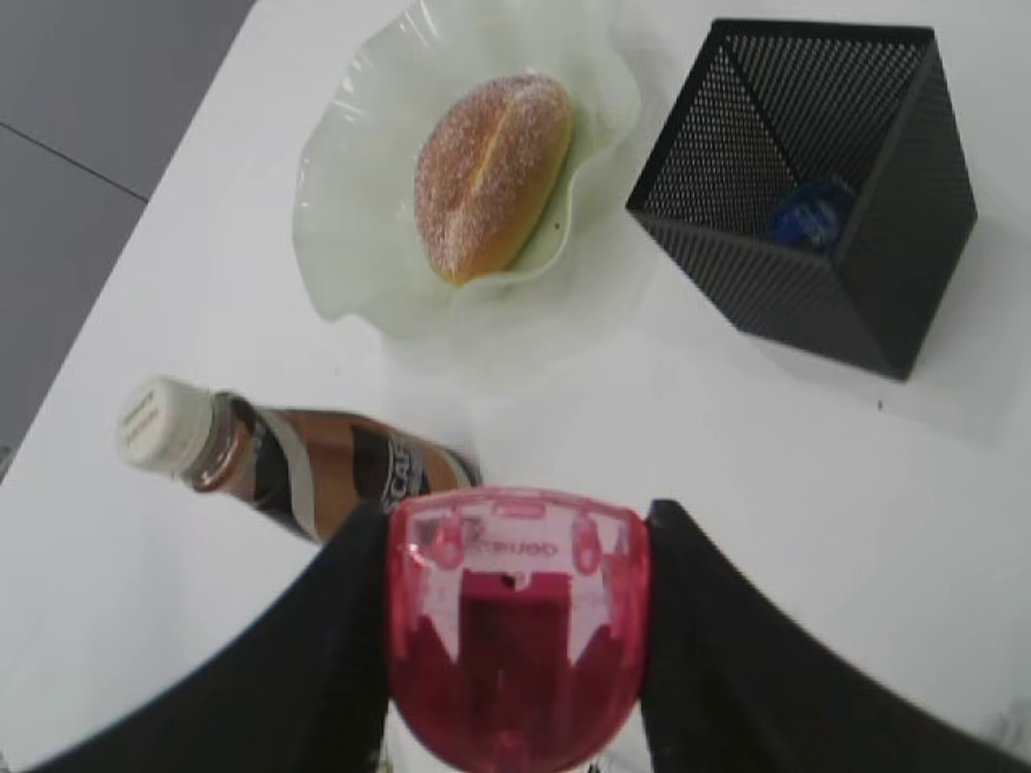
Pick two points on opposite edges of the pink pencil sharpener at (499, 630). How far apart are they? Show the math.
Actual size: about 3.3 cm
Opposite edges: (389, 630), (648, 630)
Apparent size = 648 - 389 = 259 px
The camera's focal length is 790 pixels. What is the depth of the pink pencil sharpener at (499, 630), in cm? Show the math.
Depth = focal length * actual size / apparent size = 790 * 3.3 / 259 = 10.1 cm
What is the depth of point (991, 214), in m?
0.302
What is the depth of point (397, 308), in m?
0.411
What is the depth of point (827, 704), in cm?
6.8
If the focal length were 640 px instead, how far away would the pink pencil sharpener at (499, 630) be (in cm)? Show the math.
Depth = focal length * actual size / apparent size = 640 * 3.3 / 259 = 8.2 cm
